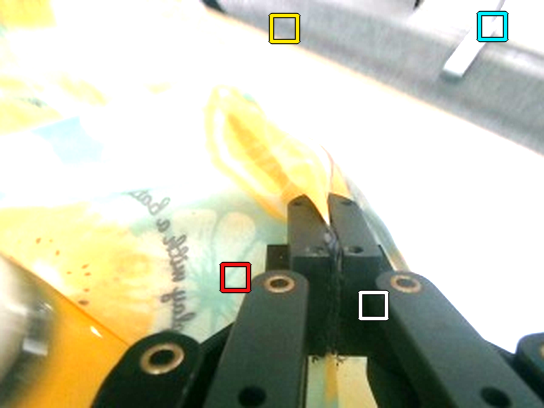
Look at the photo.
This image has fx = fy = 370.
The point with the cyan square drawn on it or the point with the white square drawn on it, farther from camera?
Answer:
The point with the cyan square drawn on it
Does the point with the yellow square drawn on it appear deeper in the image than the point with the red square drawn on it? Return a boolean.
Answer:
True
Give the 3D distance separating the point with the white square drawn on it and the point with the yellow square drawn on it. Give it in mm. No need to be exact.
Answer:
1498 millimeters
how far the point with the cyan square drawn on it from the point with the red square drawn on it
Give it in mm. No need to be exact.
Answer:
1573 millimeters
